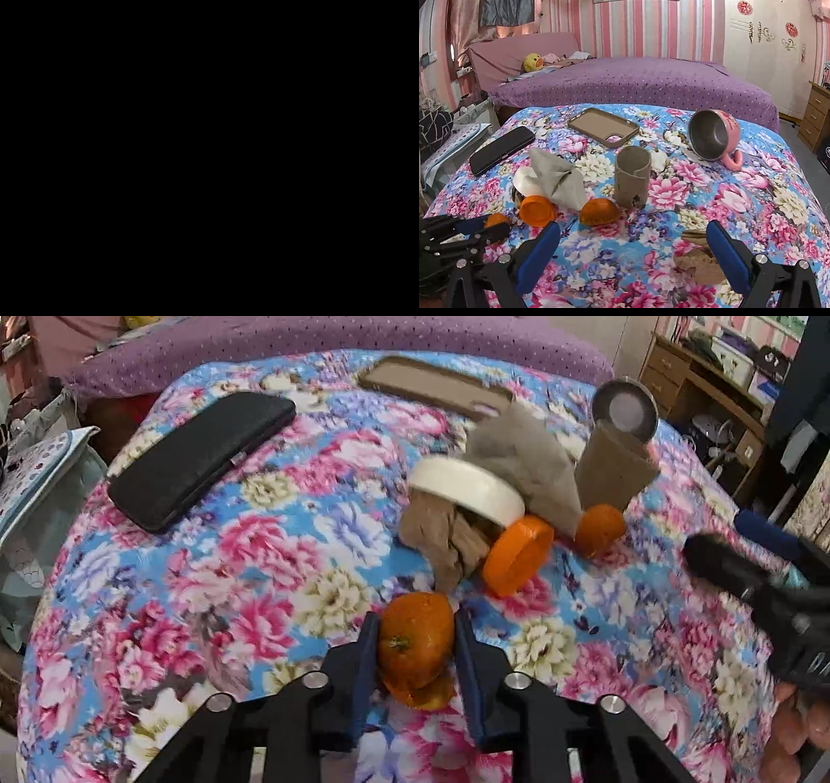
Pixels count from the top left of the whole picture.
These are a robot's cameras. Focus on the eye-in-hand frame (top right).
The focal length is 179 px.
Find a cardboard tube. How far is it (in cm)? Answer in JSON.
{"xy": [632, 177], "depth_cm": 16.0}
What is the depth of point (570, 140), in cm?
30.7
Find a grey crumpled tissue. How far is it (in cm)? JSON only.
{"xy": [559, 179], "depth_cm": 17.7}
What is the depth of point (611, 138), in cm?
30.7
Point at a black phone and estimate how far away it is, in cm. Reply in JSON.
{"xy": [501, 150], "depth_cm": 27.8}
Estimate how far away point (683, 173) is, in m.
0.234
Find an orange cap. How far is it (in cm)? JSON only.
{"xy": [536, 210], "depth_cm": 16.6}
